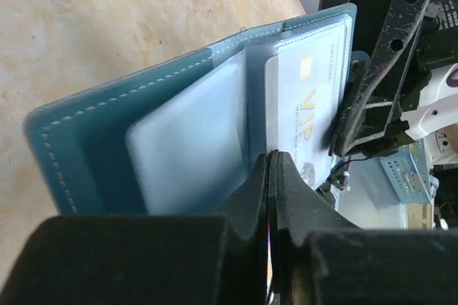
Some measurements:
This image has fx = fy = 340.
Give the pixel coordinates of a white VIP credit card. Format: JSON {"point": [306, 101]}
